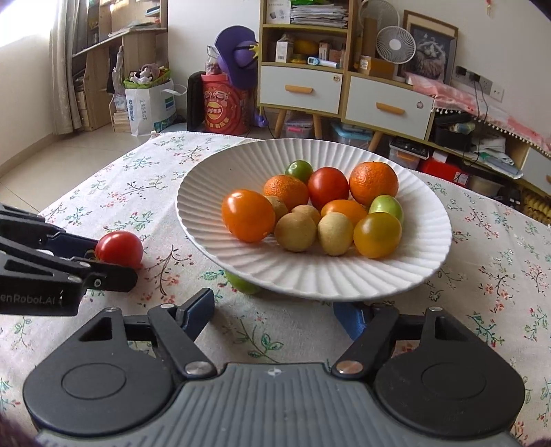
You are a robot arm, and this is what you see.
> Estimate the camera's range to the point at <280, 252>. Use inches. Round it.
6
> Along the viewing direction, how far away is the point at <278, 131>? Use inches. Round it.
46
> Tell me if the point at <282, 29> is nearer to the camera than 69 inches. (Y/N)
Y.
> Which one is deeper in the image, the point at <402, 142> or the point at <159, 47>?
point at <159, 47>
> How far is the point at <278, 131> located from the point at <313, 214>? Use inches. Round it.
43
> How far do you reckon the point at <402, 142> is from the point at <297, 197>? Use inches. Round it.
41
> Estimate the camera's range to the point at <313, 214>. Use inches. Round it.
7
